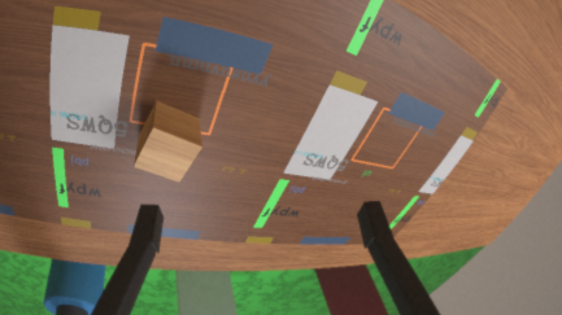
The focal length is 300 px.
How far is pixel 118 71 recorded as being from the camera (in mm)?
171

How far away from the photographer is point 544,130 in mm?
385

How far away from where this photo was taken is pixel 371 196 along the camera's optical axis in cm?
33.5

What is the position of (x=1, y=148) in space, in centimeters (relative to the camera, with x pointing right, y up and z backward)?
(-22.2, 0.9, -16.9)

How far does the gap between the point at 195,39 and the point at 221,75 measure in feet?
0.103

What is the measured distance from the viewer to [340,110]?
0.799 feet

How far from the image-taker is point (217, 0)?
16.3 centimetres

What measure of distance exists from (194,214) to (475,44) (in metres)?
0.317

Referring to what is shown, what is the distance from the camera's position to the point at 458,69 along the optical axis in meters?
0.249

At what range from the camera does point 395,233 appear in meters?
0.417

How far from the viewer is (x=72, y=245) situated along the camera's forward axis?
0.261m

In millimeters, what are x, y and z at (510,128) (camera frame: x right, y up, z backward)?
(326, 41, -343)
